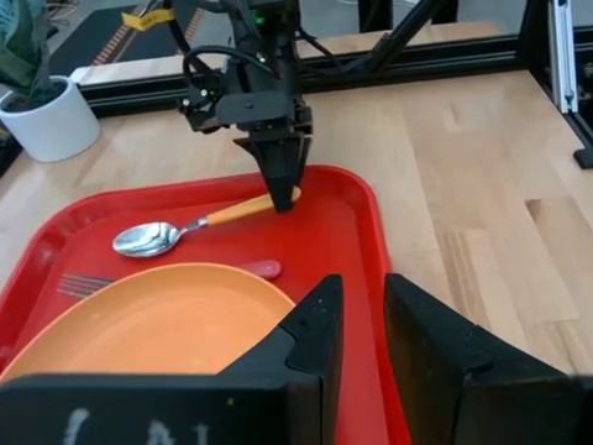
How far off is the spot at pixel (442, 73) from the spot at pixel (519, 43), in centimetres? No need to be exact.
11
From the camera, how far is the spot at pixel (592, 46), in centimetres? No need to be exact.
51
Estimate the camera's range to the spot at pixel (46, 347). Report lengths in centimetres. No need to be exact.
32
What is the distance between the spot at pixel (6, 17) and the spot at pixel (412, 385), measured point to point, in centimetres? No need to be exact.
58
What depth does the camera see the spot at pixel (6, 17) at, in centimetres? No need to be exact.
47
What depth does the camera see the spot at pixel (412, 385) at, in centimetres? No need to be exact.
8
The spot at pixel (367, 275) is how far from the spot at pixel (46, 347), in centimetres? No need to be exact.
26
